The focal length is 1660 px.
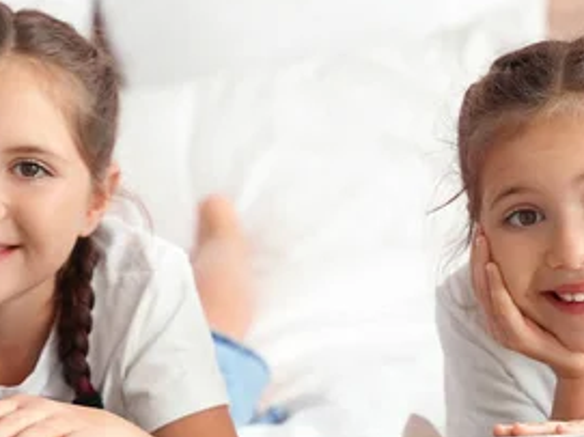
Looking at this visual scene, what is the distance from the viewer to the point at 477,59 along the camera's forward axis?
93.4 inches

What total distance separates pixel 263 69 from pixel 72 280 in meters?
0.91

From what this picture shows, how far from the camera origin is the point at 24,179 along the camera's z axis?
4.70ft

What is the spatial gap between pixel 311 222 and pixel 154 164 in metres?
0.24

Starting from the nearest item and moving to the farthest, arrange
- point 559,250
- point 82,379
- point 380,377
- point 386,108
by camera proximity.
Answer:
1. point 559,250
2. point 82,379
3. point 380,377
4. point 386,108

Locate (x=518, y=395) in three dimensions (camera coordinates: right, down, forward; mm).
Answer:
(198, 154, 1455)

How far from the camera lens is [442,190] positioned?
2.21 m

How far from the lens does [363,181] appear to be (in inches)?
87.3

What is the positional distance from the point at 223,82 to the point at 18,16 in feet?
3.03

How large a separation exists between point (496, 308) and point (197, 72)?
1.28 m

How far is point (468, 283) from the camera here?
149cm

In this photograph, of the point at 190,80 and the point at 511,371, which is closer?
the point at 511,371

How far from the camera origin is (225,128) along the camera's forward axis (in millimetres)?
2312

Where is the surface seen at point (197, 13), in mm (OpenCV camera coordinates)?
(-146, -314, 2550)

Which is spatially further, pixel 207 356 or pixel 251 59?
pixel 251 59

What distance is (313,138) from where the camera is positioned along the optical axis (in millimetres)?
2273

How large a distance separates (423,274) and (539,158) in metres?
0.87

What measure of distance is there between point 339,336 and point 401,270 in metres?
0.17

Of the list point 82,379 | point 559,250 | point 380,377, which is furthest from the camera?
point 380,377

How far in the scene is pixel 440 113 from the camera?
2.27 m

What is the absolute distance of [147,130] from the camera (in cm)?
232

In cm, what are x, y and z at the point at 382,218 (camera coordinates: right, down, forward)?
(12, 0, 219)

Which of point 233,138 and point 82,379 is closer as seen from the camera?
point 82,379
